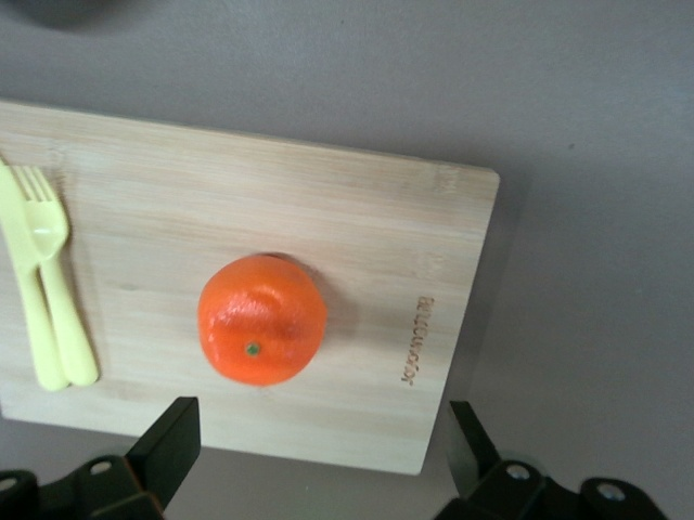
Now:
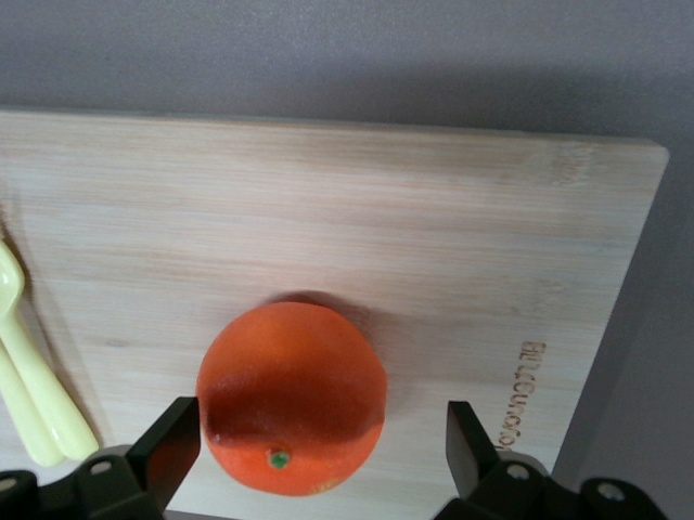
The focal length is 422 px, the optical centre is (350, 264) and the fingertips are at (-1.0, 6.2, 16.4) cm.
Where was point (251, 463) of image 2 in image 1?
[233, 350]
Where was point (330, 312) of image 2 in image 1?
[291, 264]
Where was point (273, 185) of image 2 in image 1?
[261, 178]
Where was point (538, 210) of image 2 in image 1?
[426, 206]
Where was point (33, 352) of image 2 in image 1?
[64, 289]
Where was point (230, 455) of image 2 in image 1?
[219, 349]
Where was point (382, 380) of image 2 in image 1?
[323, 310]
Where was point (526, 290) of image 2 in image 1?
[420, 260]
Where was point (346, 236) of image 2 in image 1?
[306, 215]
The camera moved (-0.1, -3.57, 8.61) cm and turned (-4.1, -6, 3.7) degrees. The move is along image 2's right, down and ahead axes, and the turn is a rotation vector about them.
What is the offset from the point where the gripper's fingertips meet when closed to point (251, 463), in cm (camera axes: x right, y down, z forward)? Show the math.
Match in image 1: (233, 350)
Lens distortion: small
Corrected for the turn = (233, 350) rotated by (4.1, 6, -3.7) degrees = (285, 323)
Shift in y = 323 − 463 = -140 px
Pixels from centre = 323 − 264 = 59 px
Depth = (focal length × move down − pixels from centre × move ahead) / shift = (422 × (-3.57) − 59 × 8.61) / (-140) = (-1506.54 − 507.99) / (-140) = -2014.53 / (-140) = 14.4 cm
Right of the camera = (x − centre x) × depth / focal length = (251 − 350) × 14.4 / 422 = -3.4 cm
Down from the camera = (y − centre y) × depth / focal length = (463 − 264) × 14.4 / 422 = 6.8 cm
From the fingertips = (right, down, depth) − fingertips = (-3.4, 6.8, 14.4) − (-1.0, 6.2, 16.4) = (-2.4, 0.6, -2.0) cm
Between the fingers? maybe
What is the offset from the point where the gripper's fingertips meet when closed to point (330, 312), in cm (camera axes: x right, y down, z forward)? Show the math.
Match in image 1: (291, 264)
Lens distortion: small
Corrected for the turn = (291, 264) rotated by (4.1, 6, -3.7) degrees = (335, 236)
Shift in y = 236 − 312 = -76 px
Pixels from centre = 236 − 264 = -28 px
Depth = (focal length × move down − pixels from centre × move ahead) / shift = (422 × (-3.57) − (-28) × 8.61) / (-76) = (-1506.54 − (-241.08)) / (-76) = -1265.46 / (-76) = 16.7 cm
Right of the camera = (x − centre x) × depth / focal length = (330 − 350) × 16.7 / 422 = -0.8 cm
Down from the camera = (y − centre y) × depth / focal length = (312 − 264) × 16.7 / 422 = 1.9 cm
From the fingertips = (right, down, depth) − fingertips = (-0.8, 1.9, 16.7) − (-1.0, 6.2, 16.4) = (0.2, -4.3, 0.3) cm
Between the fingers? no
